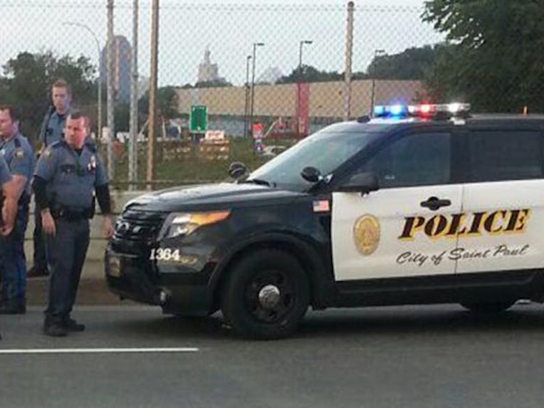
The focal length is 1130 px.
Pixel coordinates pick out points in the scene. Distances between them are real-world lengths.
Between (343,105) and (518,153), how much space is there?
3484 mm

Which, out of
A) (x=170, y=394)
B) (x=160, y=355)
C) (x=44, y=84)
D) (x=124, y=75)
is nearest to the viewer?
(x=170, y=394)

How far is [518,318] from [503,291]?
103cm

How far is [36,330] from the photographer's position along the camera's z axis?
341 inches

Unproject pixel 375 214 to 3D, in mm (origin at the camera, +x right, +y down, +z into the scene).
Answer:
(769, 76, 8388)

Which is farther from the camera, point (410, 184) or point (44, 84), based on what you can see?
point (44, 84)

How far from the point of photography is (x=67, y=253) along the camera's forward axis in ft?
27.5

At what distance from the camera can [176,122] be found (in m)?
15.4

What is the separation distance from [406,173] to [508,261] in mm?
1071

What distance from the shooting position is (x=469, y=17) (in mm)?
22844

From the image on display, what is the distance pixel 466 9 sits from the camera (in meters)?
22.5

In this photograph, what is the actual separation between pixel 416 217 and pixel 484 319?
1.66m

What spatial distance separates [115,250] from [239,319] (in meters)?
1.13

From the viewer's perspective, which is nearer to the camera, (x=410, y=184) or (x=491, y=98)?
(x=410, y=184)

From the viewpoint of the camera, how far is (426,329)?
29.9ft

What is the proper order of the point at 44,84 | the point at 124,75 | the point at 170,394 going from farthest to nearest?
the point at 44,84
the point at 124,75
the point at 170,394

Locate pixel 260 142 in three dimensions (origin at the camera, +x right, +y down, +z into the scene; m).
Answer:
(-0.14, -0.72, 13.11)

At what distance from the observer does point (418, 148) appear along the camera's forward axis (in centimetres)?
865

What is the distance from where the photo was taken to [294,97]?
40.7ft

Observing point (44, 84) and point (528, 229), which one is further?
point (44, 84)

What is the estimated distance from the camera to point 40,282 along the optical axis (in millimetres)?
10579

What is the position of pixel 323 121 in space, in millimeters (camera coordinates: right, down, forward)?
(558, -899, 12289)

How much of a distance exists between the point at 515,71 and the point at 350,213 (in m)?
13.8
